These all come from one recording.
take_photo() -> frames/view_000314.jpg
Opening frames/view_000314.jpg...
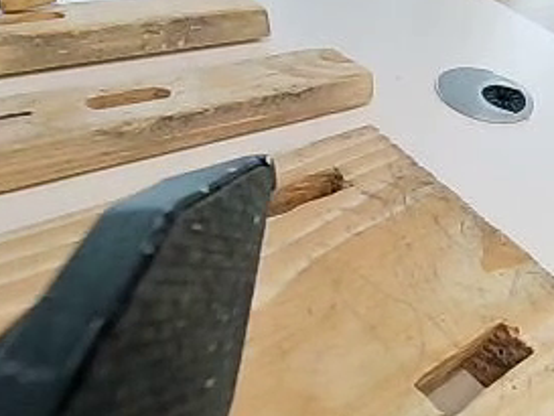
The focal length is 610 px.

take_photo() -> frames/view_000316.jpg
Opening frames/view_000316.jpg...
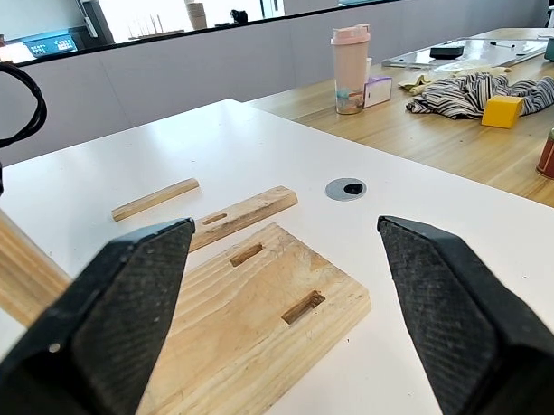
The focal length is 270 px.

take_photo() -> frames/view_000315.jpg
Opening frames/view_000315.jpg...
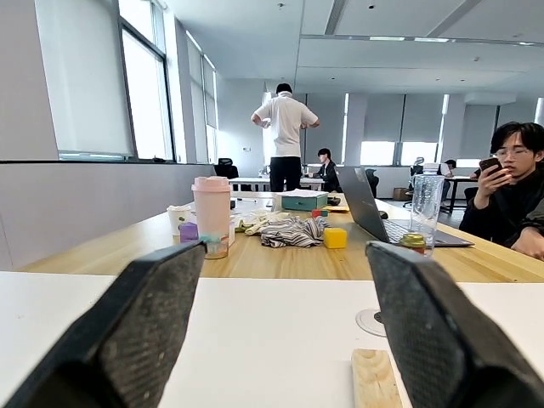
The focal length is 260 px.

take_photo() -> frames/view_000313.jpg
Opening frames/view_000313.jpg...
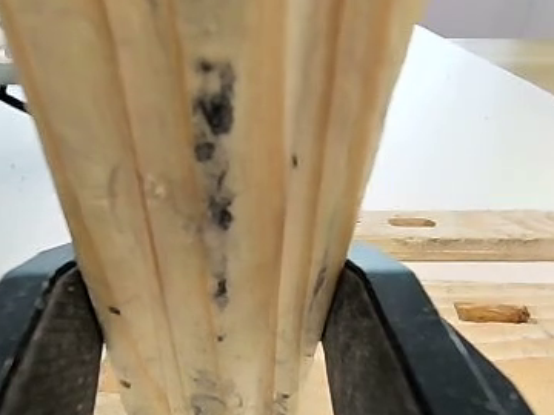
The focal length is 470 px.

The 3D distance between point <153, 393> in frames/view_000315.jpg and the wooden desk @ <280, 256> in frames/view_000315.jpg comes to 51 centimeters.
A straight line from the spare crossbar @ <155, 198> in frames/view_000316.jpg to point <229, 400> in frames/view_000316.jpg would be 35 centimeters long.
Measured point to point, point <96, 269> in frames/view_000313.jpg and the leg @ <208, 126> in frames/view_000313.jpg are 3 centimeters apart.
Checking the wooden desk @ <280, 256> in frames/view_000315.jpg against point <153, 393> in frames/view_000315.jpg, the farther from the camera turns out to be the wooden desk @ <280, 256> in frames/view_000315.jpg.
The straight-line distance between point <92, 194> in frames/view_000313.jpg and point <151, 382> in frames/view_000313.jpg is 4 centimeters.
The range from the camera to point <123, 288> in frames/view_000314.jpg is 7 centimeters.
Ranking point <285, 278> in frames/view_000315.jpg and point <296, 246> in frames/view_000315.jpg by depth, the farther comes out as point <296, 246> in frames/view_000315.jpg.
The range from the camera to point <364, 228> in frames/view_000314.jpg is 20 centimeters.
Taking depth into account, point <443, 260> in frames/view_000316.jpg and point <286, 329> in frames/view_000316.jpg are 15 centimeters apart.
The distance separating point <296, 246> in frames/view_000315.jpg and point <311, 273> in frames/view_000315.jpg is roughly 16 centimeters.
